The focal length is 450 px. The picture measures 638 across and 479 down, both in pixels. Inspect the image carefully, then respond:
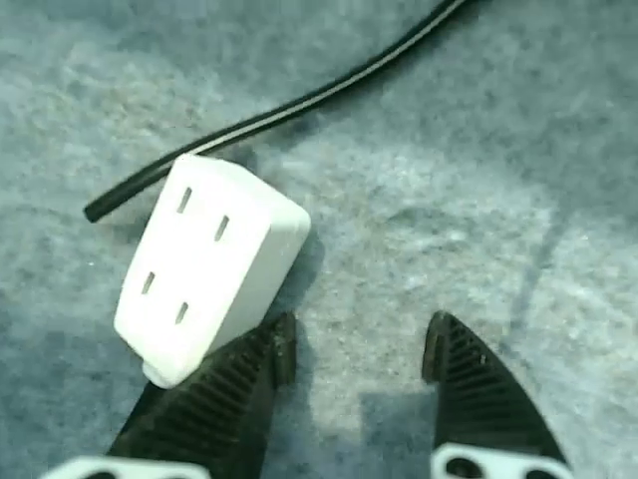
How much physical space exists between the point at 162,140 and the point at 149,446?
0.243 ft

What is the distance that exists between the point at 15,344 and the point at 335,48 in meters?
0.120

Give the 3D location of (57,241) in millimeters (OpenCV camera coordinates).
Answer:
(-74, 0, 122)

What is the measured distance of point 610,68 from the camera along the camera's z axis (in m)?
0.110

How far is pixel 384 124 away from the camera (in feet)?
0.374

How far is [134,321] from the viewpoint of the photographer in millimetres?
105

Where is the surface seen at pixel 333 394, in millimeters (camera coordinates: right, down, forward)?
(1, 43, 125)

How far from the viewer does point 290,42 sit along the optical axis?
112mm

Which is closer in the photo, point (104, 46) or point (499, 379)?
point (499, 379)

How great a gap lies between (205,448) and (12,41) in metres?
0.112

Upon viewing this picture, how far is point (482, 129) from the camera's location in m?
0.113

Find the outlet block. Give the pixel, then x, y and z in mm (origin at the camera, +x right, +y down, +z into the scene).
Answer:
(209, 264), at (-26, 5, 97)

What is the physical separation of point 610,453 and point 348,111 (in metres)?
0.117

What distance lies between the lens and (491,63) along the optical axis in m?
0.111

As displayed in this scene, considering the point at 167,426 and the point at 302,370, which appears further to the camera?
the point at 302,370

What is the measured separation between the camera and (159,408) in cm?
8.4

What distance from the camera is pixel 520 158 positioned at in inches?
4.47

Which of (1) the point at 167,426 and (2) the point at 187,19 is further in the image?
(2) the point at 187,19
